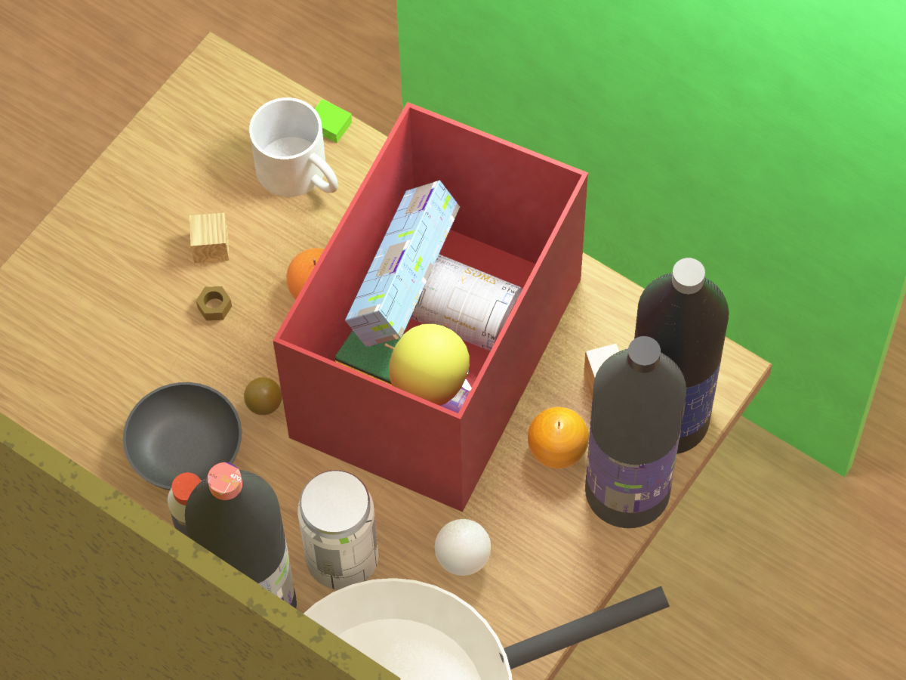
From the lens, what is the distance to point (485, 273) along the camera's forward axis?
8.614ft

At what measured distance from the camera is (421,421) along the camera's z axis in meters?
2.416

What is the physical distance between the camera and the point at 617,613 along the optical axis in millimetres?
2440

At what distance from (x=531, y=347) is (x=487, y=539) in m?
0.207

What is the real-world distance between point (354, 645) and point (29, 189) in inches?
60.90

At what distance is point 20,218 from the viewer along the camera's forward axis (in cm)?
381.3

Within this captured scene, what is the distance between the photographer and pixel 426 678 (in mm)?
2478

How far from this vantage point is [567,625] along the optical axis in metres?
2.448

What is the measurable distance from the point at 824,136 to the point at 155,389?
85.9 centimetres

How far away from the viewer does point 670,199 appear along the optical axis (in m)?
3.273

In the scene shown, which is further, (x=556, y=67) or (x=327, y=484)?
(x=556, y=67)

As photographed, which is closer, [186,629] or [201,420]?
[186,629]

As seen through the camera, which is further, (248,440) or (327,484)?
(248,440)

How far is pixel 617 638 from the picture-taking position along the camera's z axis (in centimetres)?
348.7

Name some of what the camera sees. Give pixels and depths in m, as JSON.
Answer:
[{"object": "nut", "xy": [213, 295], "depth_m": 2.676}, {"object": "jar", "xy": [338, 529], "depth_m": 2.403}]

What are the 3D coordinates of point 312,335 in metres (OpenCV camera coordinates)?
(-0.142, -0.004, 2.520)

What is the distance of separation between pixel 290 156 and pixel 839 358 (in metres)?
0.927

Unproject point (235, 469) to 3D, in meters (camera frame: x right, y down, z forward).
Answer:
(-0.196, 0.116, 2.248)
